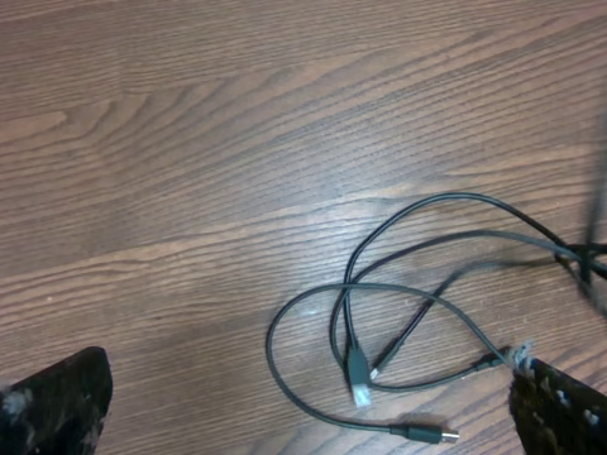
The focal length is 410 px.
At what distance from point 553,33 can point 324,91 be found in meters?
0.222

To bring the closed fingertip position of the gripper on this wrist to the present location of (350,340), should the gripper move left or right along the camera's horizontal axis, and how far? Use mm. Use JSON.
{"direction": "right", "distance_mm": 34}

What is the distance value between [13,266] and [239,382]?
192mm

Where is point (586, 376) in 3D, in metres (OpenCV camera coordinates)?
(0.227, 0.119, 0.319)

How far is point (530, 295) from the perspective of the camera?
0.327m

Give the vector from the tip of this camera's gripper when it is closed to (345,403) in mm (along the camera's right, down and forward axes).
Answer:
(30, 99, 213)

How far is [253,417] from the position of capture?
0.305 meters

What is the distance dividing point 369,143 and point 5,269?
11.78 inches

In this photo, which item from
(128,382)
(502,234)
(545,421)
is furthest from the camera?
(502,234)

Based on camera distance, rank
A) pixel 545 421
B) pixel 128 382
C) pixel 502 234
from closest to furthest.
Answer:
pixel 545 421 < pixel 128 382 < pixel 502 234

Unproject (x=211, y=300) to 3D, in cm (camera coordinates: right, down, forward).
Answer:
(-7.0, 5.6, 31.7)

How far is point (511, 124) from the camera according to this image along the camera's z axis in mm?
350

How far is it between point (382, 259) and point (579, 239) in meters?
0.171

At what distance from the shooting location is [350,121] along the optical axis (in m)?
0.345

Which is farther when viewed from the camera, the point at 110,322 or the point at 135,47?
the point at 135,47

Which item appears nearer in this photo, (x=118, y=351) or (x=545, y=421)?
(x=545, y=421)

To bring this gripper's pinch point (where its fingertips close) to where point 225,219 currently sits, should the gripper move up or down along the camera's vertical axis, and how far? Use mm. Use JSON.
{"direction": "up", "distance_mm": 40}

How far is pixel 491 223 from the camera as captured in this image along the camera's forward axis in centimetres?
33.5

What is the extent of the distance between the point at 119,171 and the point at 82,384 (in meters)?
0.276

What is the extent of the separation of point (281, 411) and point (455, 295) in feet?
0.533

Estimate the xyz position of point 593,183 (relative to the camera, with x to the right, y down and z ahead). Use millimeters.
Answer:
(251, -38, 345)

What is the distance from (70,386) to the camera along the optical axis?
0.265 ft

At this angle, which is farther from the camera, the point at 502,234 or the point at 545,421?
the point at 502,234

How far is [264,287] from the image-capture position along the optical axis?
1.050ft

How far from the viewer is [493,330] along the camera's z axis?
1.055 ft

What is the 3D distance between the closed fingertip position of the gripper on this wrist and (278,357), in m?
0.227

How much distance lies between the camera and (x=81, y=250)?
12.56 inches
